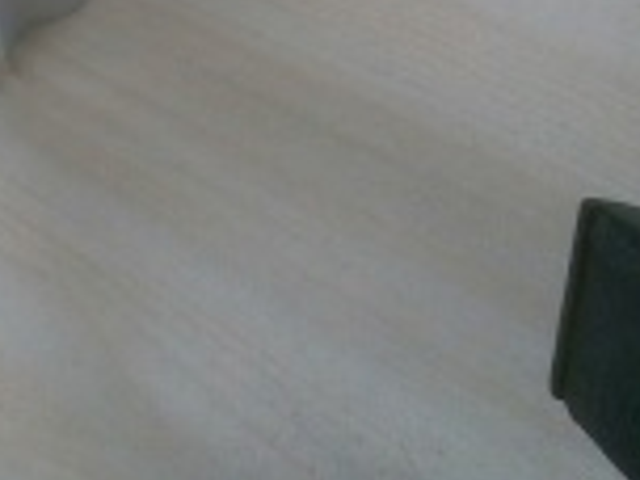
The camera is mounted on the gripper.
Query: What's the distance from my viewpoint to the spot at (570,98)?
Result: 17.6 cm
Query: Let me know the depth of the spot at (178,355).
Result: 14.5 cm
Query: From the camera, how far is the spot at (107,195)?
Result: 15.9 cm
